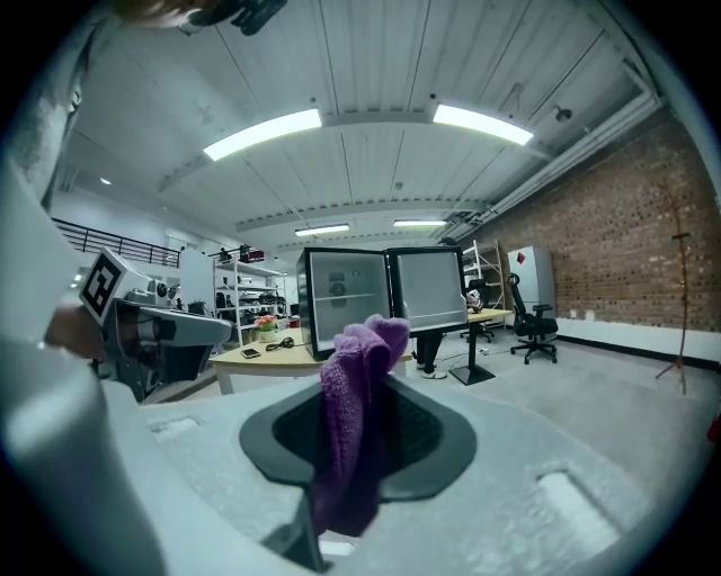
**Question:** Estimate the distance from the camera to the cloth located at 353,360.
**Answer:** Roughly 0.3 ft.

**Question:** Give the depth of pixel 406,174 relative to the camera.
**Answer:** Around 7.8 ft.

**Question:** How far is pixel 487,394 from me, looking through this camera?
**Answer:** Pixel 487,394 sits about 4.0 ft away.

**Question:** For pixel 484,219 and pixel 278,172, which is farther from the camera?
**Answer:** Pixel 484,219, I'd say.

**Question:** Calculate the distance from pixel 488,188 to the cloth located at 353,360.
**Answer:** Around 13.2 ft.

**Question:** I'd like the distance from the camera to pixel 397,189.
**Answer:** The depth is 9.1 ft.

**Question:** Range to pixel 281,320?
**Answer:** Maybe 13.1 ft.

